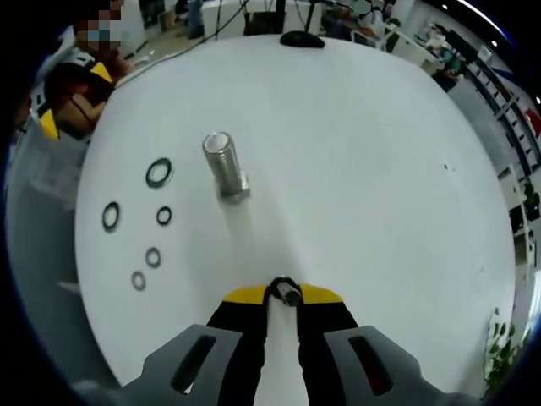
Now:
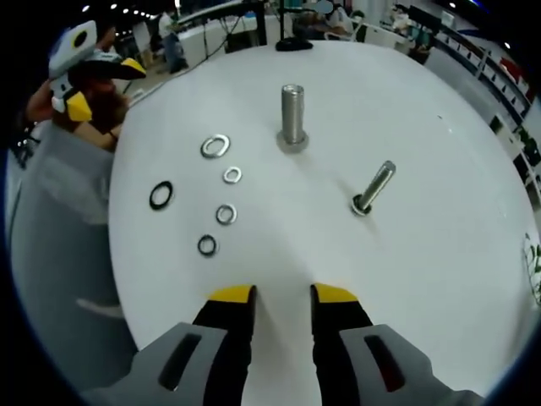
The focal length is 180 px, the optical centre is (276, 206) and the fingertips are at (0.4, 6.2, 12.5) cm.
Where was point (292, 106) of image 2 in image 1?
[221, 165]
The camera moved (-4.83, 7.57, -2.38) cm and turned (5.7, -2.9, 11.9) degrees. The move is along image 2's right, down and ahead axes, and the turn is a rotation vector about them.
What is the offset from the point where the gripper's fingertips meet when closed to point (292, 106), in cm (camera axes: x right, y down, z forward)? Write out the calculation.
Same point in image 1: (221, 165)
Lens distortion: too large to triangulate
Depth by eye ≈ 13.2 cm
Right of the camera ≈ 1.3 cm
Down from the camera ≈ -8.3 cm
From the fingertips = (right, down, depth) − fingertips = (1.3, -8.3, 13.2) − (0.4, 6.2, 12.5) = (0.9, -14.5, 0.7) cm
Between the fingers? no
